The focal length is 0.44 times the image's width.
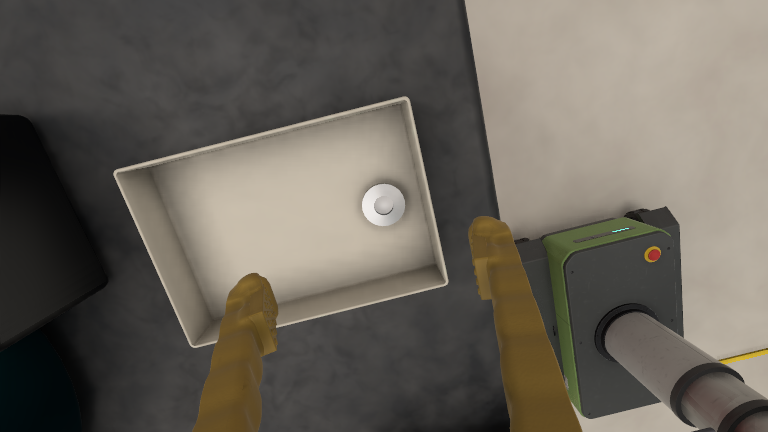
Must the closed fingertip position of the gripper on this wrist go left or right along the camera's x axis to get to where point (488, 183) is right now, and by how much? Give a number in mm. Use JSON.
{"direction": "right", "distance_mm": 116}

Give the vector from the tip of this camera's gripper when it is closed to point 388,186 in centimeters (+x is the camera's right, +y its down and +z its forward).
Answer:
(1.1, -5.5, 17.7)

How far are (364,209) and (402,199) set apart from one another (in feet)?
0.131

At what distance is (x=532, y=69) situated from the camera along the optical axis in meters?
1.074

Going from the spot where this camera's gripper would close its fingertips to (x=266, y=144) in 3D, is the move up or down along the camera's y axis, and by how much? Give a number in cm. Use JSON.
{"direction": "up", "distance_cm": 9.5}

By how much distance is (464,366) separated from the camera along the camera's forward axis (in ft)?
1.382

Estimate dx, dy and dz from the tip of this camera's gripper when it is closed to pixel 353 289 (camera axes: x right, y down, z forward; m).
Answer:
(-0.027, 0.054, 0.202)

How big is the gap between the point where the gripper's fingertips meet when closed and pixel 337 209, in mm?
198

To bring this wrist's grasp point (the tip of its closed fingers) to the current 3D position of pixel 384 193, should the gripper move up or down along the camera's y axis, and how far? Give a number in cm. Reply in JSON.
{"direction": "up", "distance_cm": 4.8}

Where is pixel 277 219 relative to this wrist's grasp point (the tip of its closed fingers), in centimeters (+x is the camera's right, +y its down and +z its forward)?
(-10.5, -2.2, 19.0)

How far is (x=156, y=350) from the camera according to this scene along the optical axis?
1.292 ft

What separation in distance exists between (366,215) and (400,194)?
4.1cm

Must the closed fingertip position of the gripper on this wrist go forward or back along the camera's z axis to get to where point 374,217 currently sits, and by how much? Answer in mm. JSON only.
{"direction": "forward", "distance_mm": 184}

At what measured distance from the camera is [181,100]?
0.330 metres

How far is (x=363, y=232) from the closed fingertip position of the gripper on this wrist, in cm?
19.9

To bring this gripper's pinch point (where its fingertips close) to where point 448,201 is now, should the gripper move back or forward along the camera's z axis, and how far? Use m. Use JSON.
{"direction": "forward", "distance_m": 0.197}

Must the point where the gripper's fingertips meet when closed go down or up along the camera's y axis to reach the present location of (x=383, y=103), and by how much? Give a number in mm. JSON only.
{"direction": "up", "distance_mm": 120}

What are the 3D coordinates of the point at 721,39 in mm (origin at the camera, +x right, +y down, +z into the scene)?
(1048, -548, 1082)

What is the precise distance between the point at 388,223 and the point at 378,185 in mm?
41

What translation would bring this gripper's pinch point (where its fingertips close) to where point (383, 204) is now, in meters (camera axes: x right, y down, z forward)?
(0.006, -0.037, 0.186)
